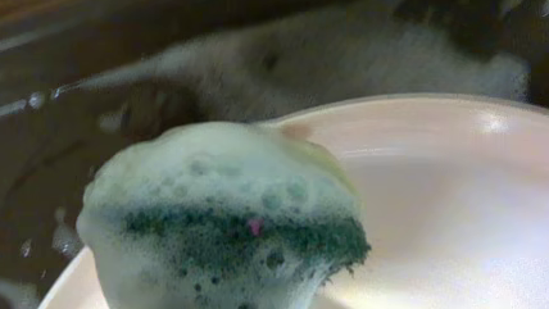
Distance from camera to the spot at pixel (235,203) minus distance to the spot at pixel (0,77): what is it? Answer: Approx. -0.021 m.
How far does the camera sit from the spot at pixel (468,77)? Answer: Approx. 0.114 m.
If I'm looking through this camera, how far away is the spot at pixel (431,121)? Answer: Approx. 0.099 m.
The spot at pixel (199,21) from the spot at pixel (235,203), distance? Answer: Approx. 0.052 m.
